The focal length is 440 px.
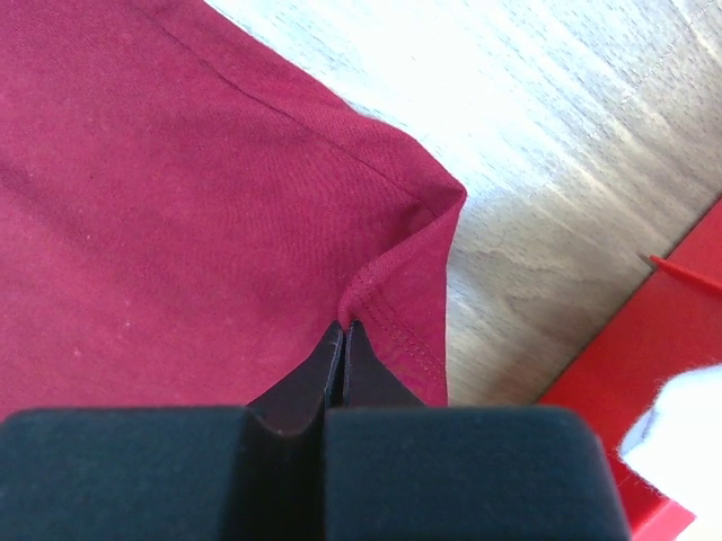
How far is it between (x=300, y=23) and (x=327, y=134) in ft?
0.11

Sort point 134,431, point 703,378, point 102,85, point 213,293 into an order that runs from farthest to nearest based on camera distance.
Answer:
point 213,293 > point 102,85 > point 703,378 > point 134,431

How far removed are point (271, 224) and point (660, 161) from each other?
0.15 m

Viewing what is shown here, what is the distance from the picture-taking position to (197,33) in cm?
13.2

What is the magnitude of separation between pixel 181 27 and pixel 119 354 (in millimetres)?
116

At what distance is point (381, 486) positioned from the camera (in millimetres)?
31

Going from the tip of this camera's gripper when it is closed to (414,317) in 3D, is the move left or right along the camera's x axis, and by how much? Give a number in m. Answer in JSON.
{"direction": "right", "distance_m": 0.026}

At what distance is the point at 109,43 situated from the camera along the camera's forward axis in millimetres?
131

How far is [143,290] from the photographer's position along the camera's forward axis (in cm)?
15.8

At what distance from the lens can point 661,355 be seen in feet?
0.49

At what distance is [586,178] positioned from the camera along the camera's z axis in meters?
0.16

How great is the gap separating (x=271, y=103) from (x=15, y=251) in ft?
0.33

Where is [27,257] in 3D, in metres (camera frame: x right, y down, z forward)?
(-0.115, -0.005, 0.149)

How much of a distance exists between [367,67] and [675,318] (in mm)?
136

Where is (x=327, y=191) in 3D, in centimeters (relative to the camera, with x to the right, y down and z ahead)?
(-1.3, -2.9, 15.5)

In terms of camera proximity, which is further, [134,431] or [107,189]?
[107,189]

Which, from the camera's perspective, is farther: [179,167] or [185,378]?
[185,378]

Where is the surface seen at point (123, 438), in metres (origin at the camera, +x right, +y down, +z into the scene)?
(-0.018, 0.013, 0.033)

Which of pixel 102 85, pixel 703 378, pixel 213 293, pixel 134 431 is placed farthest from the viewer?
pixel 213 293

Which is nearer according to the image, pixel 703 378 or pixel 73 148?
pixel 703 378

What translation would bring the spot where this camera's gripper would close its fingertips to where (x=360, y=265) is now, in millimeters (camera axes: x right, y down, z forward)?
(5, -22, 16)

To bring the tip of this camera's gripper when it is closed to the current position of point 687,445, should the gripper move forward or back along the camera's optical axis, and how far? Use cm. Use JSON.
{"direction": "back", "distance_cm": 6.3}

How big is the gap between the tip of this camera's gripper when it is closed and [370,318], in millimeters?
19

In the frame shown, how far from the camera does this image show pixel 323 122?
0.14 meters

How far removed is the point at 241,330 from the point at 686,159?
0.597ft

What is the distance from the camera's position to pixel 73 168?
0.14 m

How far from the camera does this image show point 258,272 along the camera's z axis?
0.16 m
